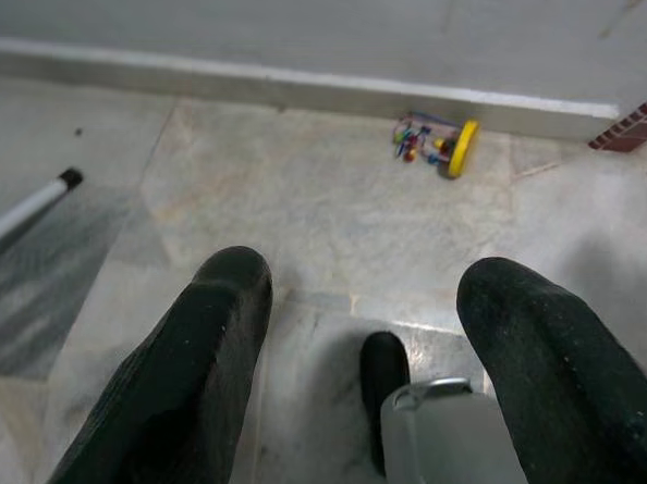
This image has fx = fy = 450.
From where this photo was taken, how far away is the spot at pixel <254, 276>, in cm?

8.9

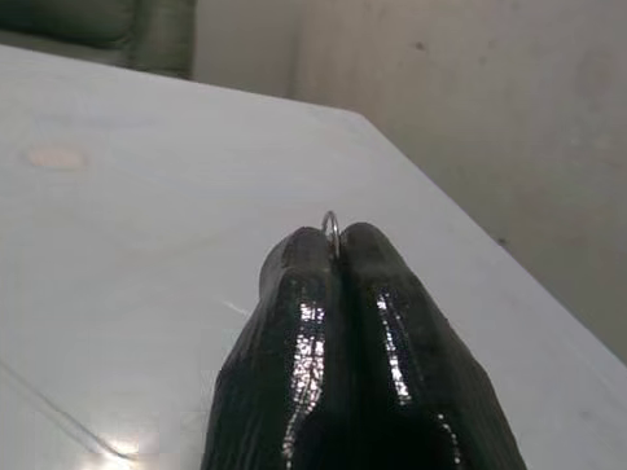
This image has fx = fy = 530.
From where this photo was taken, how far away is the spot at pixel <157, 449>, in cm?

18.9

